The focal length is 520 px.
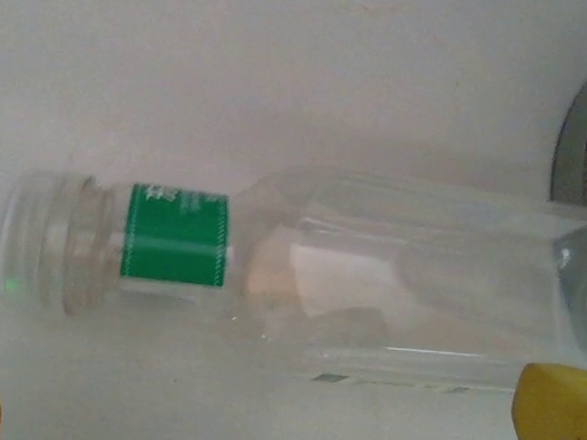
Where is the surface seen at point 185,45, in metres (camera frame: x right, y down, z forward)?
(-0.042, -0.068, 0.195)

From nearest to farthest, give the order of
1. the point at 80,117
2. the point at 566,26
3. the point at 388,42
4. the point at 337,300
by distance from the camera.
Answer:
1. the point at 80,117
2. the point at 337,300
3. the point at 388,42
4. the point at 566,26

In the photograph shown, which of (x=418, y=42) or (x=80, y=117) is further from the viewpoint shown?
(x=418, y=42)

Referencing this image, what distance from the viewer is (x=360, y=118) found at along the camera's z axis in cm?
21.5

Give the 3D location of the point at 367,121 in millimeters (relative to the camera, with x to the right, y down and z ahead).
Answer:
(30, -41, 215)

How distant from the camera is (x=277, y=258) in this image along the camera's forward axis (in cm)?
19.2

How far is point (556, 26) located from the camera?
261mm

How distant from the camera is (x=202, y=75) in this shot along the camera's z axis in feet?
0.64

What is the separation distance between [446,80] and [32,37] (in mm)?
171

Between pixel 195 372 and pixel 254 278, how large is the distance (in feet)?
0.13

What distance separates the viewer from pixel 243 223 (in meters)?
0.19

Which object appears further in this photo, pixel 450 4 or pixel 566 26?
pixel 566 26

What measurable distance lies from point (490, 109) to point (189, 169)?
0.14m

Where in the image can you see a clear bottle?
(350, 274)

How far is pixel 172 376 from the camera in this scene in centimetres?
17.3

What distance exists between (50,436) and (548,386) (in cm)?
14.3

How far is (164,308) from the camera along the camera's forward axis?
0.18 meters

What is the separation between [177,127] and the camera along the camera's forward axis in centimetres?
18.8
